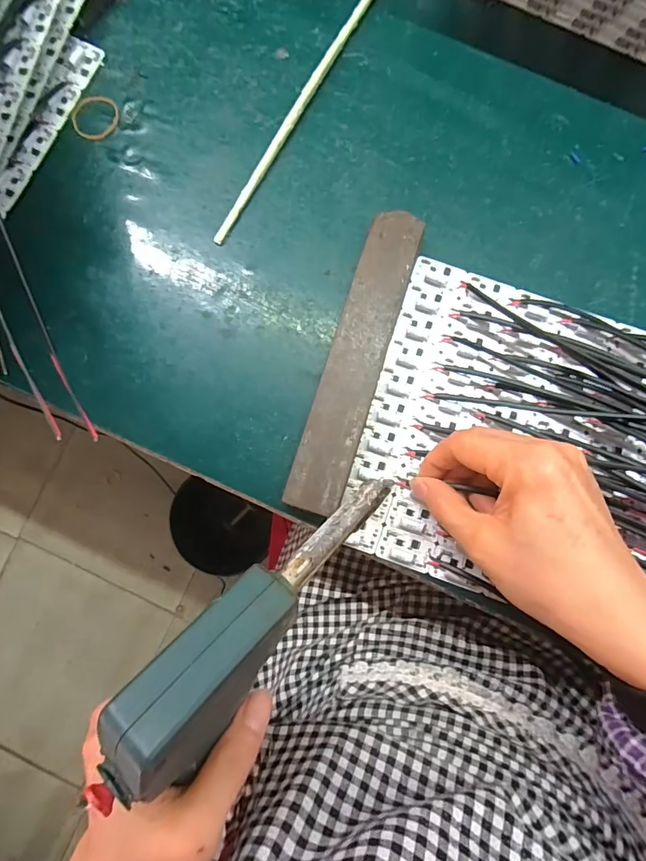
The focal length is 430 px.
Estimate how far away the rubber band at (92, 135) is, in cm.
31.2
